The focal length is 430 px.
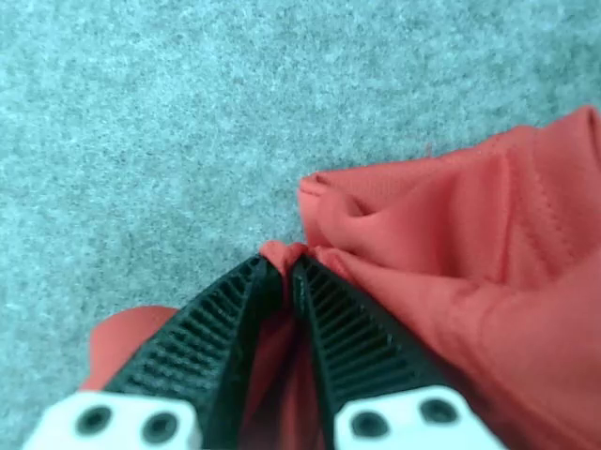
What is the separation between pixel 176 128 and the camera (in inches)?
5.40

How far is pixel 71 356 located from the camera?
0.475 feet

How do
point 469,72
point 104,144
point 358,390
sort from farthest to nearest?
point 104,144, point 469,72, point 358,390

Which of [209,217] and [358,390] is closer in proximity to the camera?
[358,390]

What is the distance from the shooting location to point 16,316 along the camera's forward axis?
14.9 cm

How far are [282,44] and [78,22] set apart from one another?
7.1cm

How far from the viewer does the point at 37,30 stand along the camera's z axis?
14.6 centimetres

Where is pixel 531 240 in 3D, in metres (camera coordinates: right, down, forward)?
(0.064, 0.006, 0.116)

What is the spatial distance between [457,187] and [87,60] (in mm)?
125

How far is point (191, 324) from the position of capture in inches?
3.90

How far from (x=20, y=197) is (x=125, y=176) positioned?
0.040 meters

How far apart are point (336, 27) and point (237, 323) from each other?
8.9 centimetres

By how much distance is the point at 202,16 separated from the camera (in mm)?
134

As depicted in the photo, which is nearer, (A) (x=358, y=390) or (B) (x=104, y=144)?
(A) (x=358, y=390)

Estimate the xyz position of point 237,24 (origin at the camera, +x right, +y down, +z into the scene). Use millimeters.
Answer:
(-18, -60, 132)

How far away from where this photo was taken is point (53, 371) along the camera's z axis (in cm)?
14.6

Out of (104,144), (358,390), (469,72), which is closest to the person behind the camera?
(358,390)

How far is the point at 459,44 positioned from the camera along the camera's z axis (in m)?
0.120

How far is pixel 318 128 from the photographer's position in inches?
5.05

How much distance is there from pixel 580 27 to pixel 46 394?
200 mm

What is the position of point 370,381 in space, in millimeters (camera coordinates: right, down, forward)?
(15, 32, 83)

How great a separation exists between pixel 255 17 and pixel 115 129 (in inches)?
2.29
